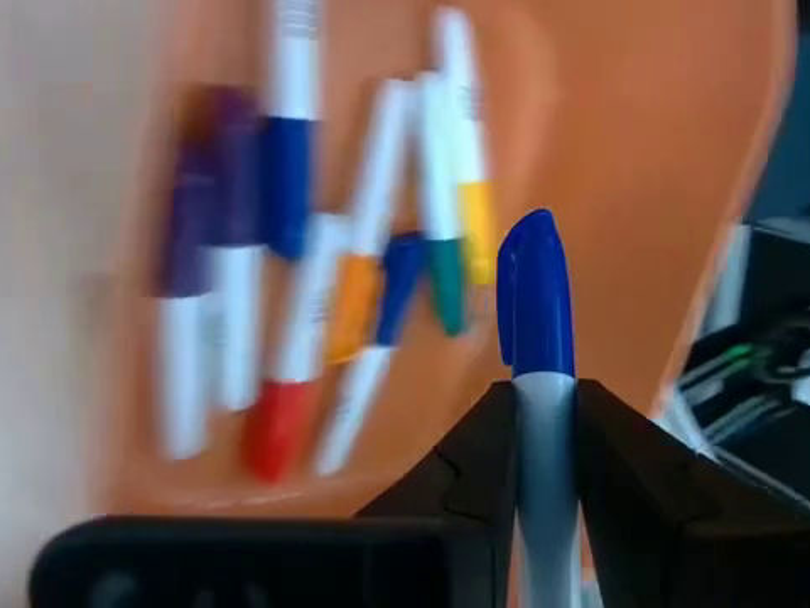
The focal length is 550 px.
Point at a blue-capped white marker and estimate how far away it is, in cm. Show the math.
Location: (304, 115)
Edges: (264, 128), (317, 130)
Span in the image = √((317 - 264)² + (130 - 128)²) = 53 px
Physical span ≈ 1.3 cm
Distance = focal length · physical span / span in the image = 550 · 1.3 / 53 = 13.5 cm
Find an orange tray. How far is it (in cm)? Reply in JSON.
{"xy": [637, 85], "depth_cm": 16.8}
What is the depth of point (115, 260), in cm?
13.7
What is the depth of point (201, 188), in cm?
13.6
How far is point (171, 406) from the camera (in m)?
0.15
